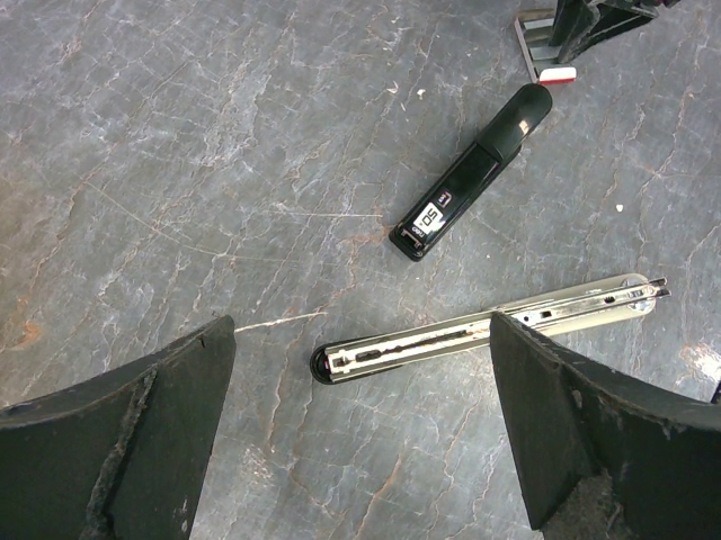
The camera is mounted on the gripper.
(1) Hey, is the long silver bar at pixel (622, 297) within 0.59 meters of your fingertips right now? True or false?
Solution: True.
